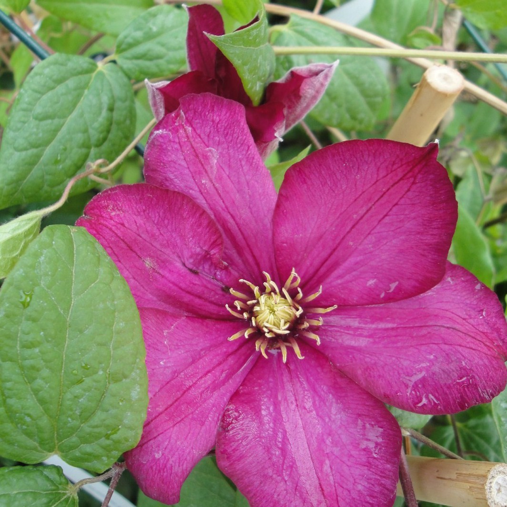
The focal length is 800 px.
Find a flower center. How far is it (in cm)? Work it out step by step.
Position in the image: (277, 315)
Edge pixels: (226, 305), (321, 324)
Size in pixels = sqrt((321 - 226)**2 + (324 - 305)**2) = 97 px
Actual size ~ 2.8 cm
Distance from the camera = focal length * actual size / size in pixels = 800 * 2.8 / 97 = 23.1 cm
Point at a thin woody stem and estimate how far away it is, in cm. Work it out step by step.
Position in the image: (95, 169)
Edge pixels: (40, 213), (155, 122)
Size in pixels = sqrt((155 - 40)**2 + (213 - 122)**2) = 147 px
Actual size ~ 4.3 cm
Distance from the camera = focal length * actual size / size in pixels = 800 * 4.3 / 147 = 23.4 cm
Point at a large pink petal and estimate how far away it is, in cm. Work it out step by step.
Position in the image: (217, 175)
Edge pixels: (181, 99), (272, 271)
Size in pixels = sqrt((272 - 181)**2 + (271 - 99)**2) = 195 px
Actual size ~ 5.3 cm
Distance from the camera = focal length * actual size / size in pixels = 800 * 5.3 / 195 = 21.7 cm
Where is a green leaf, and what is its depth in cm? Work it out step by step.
Position in the image: (346, 81)
Edge pixels: (288, 24), (375, 119)
Size in pixels = sqrt((375 - 288)**2 + (119 - 24)**2) = 129 px
Actual size ~ 4.6 cm
Distance from the camera = focal length * actual size / size in pixels = 800 * 4.6 / 129 = 28.5 cm
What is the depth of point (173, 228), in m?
0.211
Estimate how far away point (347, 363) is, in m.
0.215
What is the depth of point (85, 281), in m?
0.189
